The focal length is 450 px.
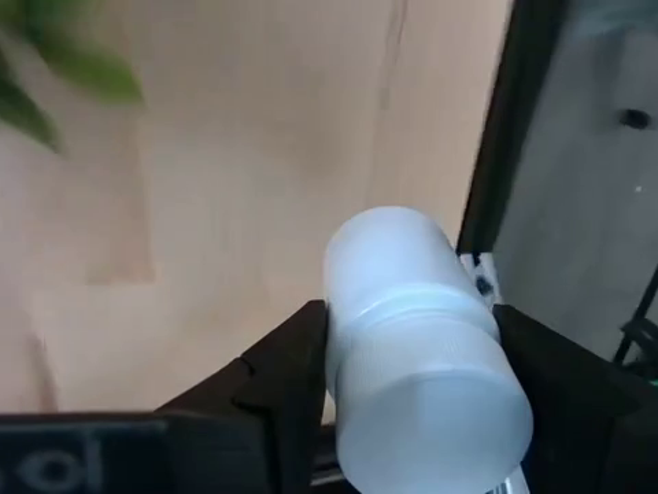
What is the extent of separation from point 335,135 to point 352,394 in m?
0.132

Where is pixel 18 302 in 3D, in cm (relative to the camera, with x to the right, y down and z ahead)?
(-12.1, 2.2, 18.6)

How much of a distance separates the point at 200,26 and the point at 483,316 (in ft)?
0.445

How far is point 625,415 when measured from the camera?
0.055m

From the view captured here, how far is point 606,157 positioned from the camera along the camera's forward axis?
38.68 inches

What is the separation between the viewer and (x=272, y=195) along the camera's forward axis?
19.3 centimetres

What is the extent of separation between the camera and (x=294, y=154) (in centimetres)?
18.7

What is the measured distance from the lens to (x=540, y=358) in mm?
76

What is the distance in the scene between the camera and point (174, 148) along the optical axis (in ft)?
0.570

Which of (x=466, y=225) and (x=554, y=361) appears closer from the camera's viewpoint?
(x=554, y=361)

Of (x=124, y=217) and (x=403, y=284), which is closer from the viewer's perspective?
(x=403, y=284)

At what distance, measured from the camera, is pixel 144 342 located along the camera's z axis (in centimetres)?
20.9

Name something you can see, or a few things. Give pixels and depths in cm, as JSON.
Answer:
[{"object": "white pill bottle", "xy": [417, 345], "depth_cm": 7.8}]

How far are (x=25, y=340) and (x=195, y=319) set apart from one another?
65 mm

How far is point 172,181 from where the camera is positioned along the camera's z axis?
179 millimetres

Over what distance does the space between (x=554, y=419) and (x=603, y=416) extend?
0.047 feet

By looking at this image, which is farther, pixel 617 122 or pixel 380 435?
pixel 617 122

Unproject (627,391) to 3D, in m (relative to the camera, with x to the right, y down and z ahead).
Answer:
(0.044, 0.022, 0.061)
